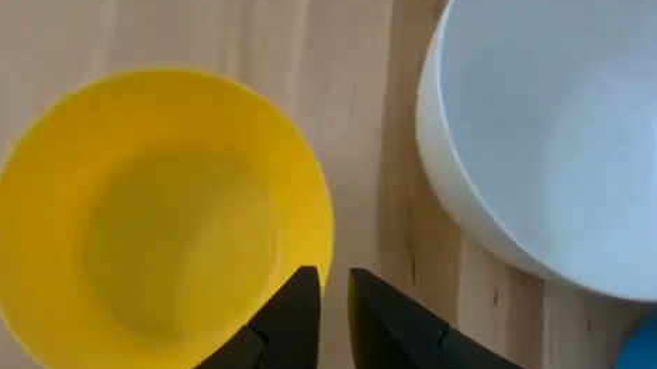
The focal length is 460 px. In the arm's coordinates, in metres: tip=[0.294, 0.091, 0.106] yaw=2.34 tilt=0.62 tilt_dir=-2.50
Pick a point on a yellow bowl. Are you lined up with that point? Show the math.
Yellow bowl: pixel (158, 227)
Going straight down, the gripper lands at: (297, 318)
Gap right in the image ≈ -0.066 m
Gap up in the image ≈ 0.041 m
Image right, in the arm's axes = (cos(yaw), sin(yaw)) = (cos(2.34), sin(2.34)) = (-0.696, 0.718)
Image up, in the arm's axes = (-sin(yaw), cos(yaw)) = (-0.718, -0.696)
Move = gap right × image right + gap up × image up = -0.066 × (-0.696, 0.718) + 0.041 × (-0.718, -0.696) = (0.016, -0.076) m
New position = tip + move = (0.294, 0.091) + (0.016, -0.076) = (0.310, 0.015) m
Length of the move = √(0.016² + (-0.076)²) = 0.078 m
Lined up (within 0.02 m)? 0.078 ≥ 0.02, so no
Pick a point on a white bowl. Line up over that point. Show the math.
White bowl: pixel (587, 116)
Going straight down, the gripper lands at: (297, 318)
Gap right in the image ≈ 0.157 m
Gap up in the image ≈ 0.106 m
Image right, in the arm's axes = (cos(yaw), sin(yaw)) = (cos(2.34), sin(2.34)) = (-0.696, 0.718)
Image up, in the arm's axes = (-sin(yaw), cos(yaw)) = (-0.718, -0.696)
Move = gap right × image right + gap up × image up = 0.157 × (-0.696, 0.718) + 0.106 × (-0.718, -0.696) = (-0.185, 0.039) m
New position = tip + move = (0.294, 0.091) + (-0.185, 0.039) = (0.109, 0.130) m
Length of the move = √((-0.185)² + 0.039²) = 0.189 m
Lined up to begin with (within 0.02 m)? 0.189 ≥ 0.02, so no
